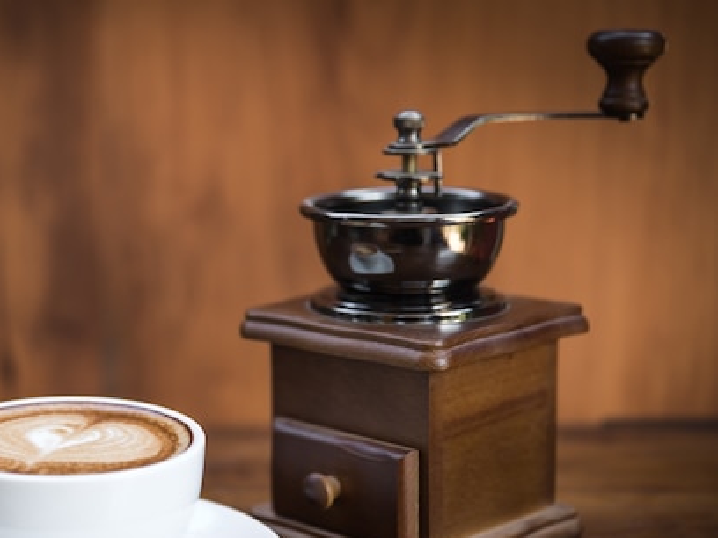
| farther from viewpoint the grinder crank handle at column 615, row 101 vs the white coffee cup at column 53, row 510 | The grinder crank handle. |
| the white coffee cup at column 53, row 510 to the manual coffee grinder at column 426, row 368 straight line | 14.7 cm. |
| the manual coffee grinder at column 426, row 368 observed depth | 74.8 cm. |
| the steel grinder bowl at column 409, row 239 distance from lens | 76.7 cm. |
